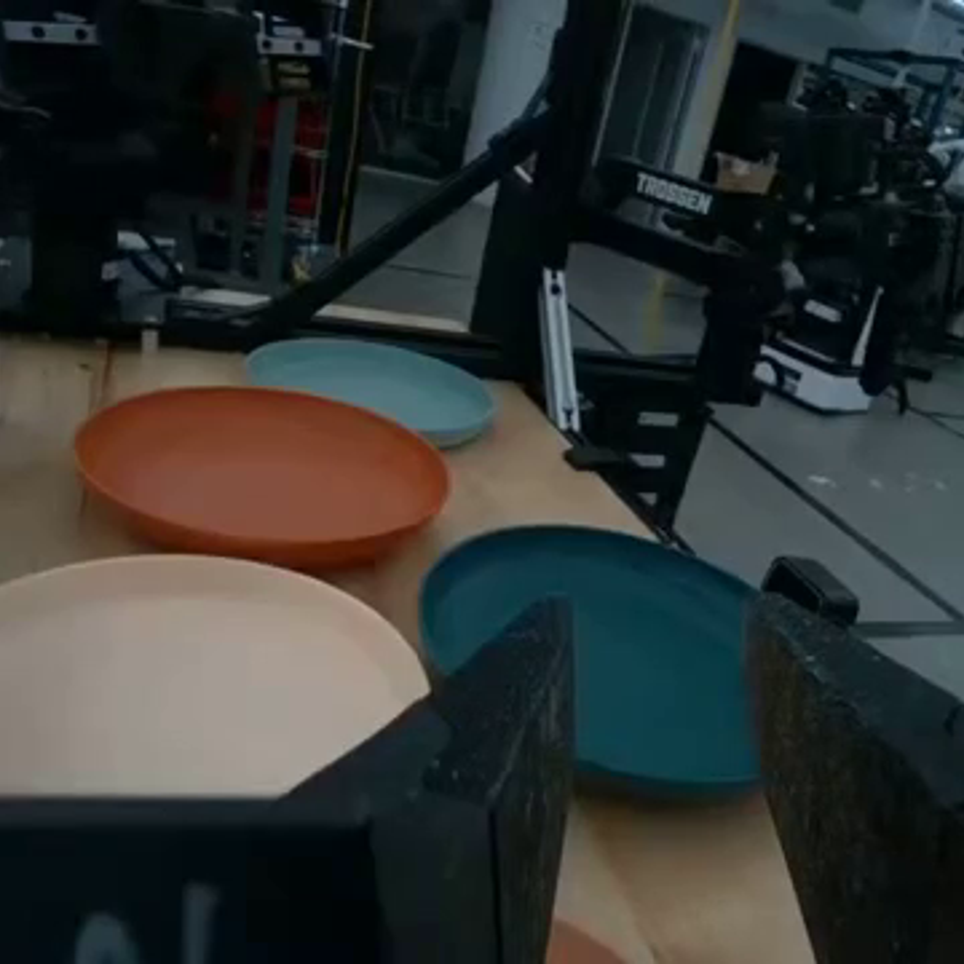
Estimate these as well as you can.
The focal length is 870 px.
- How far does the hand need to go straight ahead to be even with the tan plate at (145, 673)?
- About 21.3 cm
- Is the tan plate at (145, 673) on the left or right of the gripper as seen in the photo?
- Left
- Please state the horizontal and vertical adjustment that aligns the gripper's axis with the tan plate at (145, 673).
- Left: 19.7 cm; down: 13.7 cm
